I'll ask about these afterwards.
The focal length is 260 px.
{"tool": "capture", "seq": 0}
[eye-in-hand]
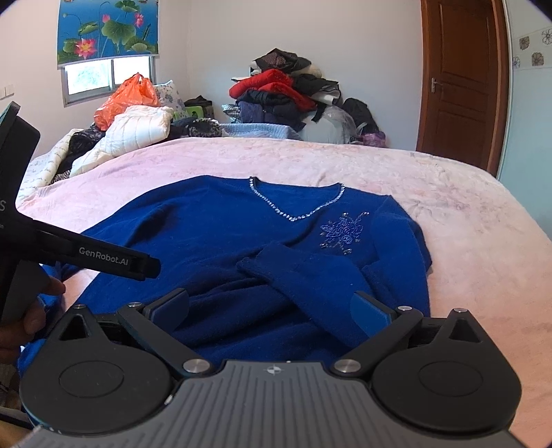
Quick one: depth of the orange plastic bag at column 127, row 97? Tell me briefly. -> 1.057 metres or so.
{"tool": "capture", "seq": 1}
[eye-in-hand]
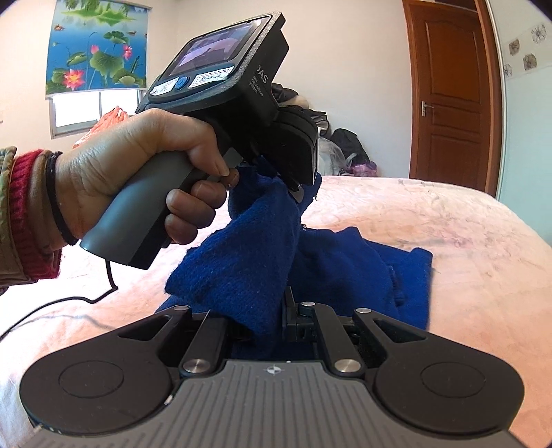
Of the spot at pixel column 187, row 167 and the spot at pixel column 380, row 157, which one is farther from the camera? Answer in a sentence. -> The spot at pixel column 380, row 157 is deeper.
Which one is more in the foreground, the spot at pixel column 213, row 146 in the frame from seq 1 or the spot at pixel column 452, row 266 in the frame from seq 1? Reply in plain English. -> The spot at pixel column 213, row 146 in the frame from seq 1, it seems.
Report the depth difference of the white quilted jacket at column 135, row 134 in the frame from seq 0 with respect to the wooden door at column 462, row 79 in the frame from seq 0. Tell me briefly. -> Close to -0.643 metres.
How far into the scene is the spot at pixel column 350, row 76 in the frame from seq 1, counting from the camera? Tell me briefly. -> 1.898 metres, roughly.
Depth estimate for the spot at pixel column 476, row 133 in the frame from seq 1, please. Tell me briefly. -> About 1.597 metres from the camera.
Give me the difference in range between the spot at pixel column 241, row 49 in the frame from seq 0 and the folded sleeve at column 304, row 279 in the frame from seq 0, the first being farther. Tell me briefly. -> About 1.970 metres.
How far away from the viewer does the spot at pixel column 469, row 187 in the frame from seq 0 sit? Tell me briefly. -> Roughly 0.483 metres.
